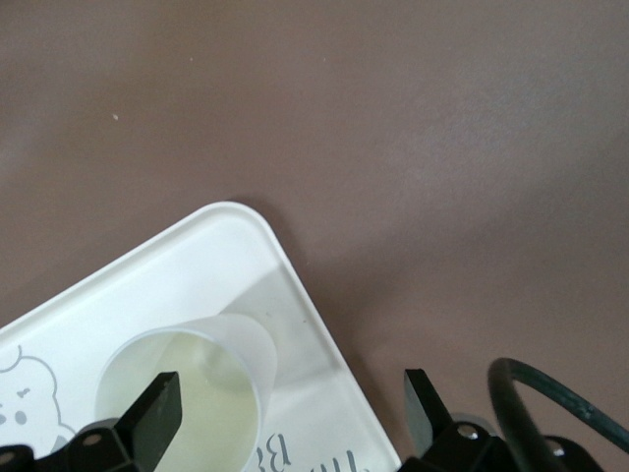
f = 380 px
Determine whether the tray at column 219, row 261 is within 0.2 m of the end-effector fingertips. Return a boolean.
true
Determine whether the cup is within 0.17 m of the end-effector fingertips. Return a boolean.
true
